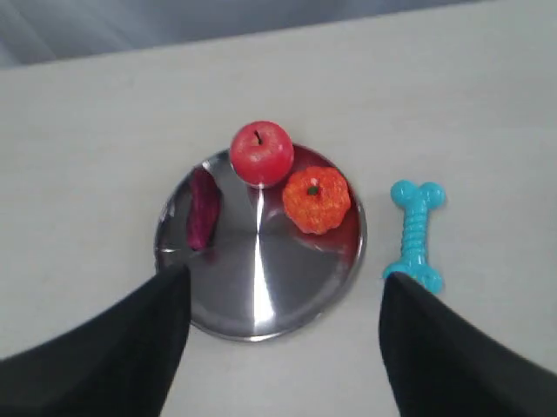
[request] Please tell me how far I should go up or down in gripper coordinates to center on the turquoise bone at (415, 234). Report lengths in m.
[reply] 0.140 m down
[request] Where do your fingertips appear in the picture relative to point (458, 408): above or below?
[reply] above
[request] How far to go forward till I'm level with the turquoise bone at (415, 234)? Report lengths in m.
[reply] 0.330 m
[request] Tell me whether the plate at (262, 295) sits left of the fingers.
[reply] yes
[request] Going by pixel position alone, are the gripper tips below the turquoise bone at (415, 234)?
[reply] yes
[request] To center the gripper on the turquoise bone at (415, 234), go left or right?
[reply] right
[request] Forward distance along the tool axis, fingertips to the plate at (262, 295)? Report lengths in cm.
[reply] 32.4 cm
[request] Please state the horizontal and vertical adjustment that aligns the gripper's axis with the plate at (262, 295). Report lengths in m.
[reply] 0.015 m left / 0.215 m down
